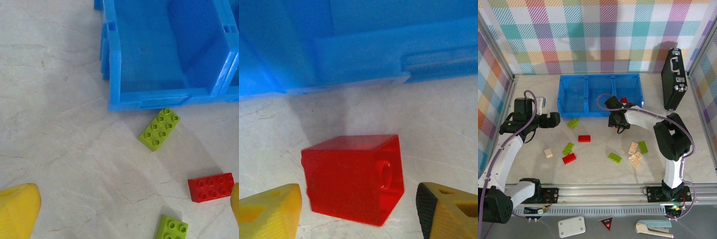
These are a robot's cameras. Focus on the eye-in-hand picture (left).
What's the depth to the green lego @ (159, 130)? Give it in metres. Reply in plain English.
The green lego @ (159, 130) sits about 0.283 m away.
Does the green lego @ (159, 130) sit on the left-hand side of the gripper in this picture? Answer yes or no.
No.
